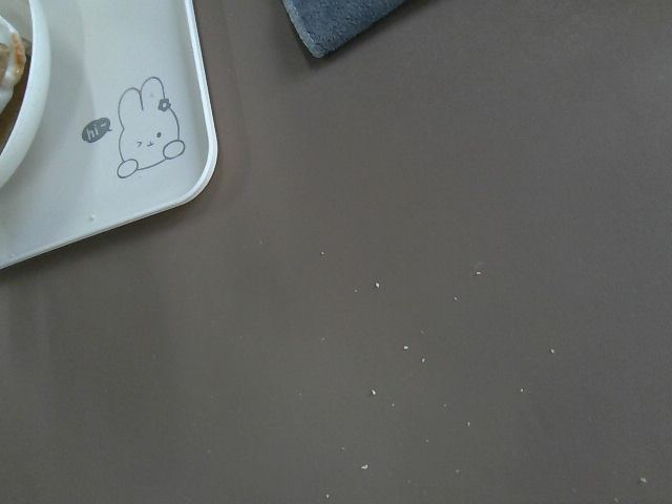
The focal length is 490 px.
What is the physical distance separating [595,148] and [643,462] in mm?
147

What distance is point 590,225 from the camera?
0.766 ft

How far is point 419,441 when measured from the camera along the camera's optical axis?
0.256 meters

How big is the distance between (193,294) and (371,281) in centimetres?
12.2

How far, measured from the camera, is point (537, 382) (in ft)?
0.779

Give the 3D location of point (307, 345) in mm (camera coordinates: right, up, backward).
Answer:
(-18, -56, -285)

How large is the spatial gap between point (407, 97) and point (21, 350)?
1.126 feet

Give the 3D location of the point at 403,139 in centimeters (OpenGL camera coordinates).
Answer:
(3.7, 6.2, -27.2)

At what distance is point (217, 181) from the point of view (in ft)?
1.038

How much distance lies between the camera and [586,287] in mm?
232

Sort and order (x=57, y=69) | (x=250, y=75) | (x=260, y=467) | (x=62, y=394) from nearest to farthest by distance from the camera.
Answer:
(x=260, y=467) < (x=250, y=75) < (x=62, y=394) < (x=57, y=69)

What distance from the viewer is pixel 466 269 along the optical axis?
0.254 meters

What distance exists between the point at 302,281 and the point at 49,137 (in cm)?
24.6

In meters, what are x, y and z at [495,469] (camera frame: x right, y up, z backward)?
(0.079, -0.109, -0.241)

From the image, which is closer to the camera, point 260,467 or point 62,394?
point 260,467

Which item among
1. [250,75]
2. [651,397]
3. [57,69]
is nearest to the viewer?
[651,397]

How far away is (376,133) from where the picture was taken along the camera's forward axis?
0.278 meters

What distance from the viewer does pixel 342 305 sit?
0.278 m

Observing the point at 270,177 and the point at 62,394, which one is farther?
the point at 62,394

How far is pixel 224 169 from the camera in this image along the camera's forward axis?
0.315 m

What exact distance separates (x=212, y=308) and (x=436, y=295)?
0.143 meters

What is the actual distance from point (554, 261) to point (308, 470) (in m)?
0.178

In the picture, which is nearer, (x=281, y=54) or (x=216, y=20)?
(x=281, y=54)
